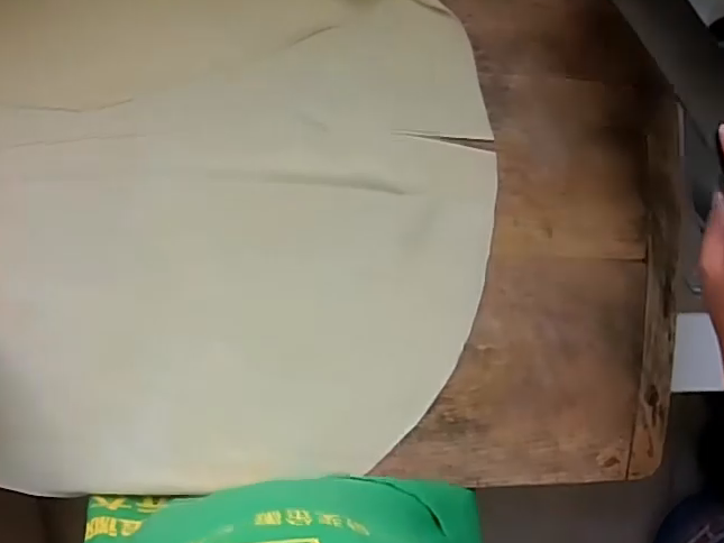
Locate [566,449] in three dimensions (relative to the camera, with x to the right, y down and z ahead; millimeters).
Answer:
(203, 163, 637)

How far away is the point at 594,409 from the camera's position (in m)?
0.638

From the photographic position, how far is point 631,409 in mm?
634

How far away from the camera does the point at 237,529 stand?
398mm

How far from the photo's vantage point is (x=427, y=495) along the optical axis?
560mm

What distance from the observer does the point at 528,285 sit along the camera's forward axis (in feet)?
1.980

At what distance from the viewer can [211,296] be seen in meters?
0.566

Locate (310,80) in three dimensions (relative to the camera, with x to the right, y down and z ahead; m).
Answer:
(-0.037, -0.156, 0.550)

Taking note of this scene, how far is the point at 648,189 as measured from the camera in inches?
23.22

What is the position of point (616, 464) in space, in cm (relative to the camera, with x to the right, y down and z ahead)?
(25.9, 17.8, 63.8)

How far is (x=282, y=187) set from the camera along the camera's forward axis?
56.0cm

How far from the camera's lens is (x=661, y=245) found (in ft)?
1.967
